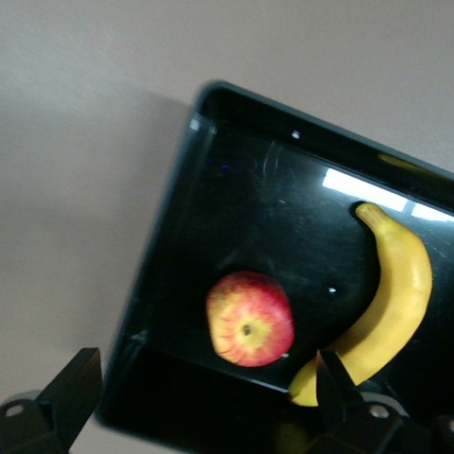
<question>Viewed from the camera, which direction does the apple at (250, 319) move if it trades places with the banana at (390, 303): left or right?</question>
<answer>right</answer>
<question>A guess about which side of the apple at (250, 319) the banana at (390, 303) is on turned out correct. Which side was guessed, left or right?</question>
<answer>right</answer>
